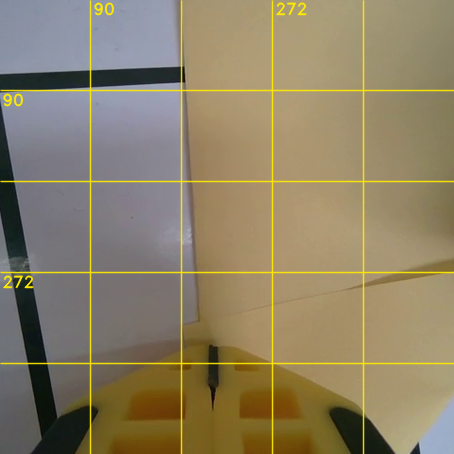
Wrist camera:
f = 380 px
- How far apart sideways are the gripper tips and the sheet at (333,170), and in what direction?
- From here, 3.3 centimetres to the right.
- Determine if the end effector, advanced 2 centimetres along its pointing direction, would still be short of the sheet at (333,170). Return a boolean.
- true
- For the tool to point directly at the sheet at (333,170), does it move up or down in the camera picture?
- Up in the wrist-cam view.
